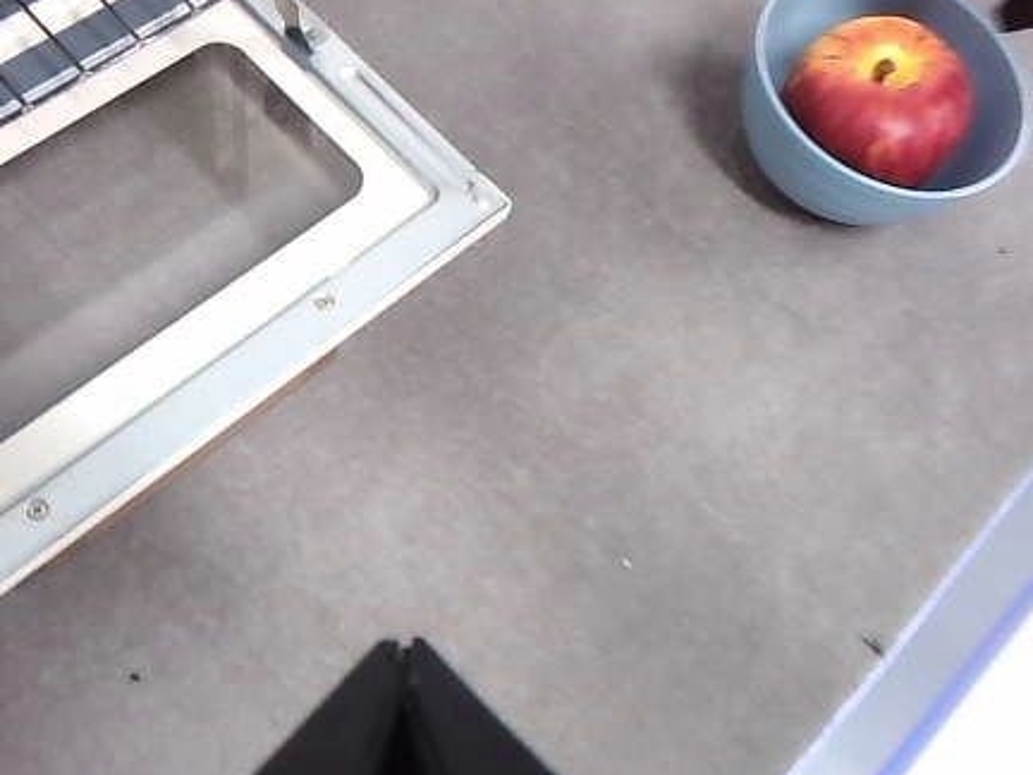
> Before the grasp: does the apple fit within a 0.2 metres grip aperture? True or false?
true
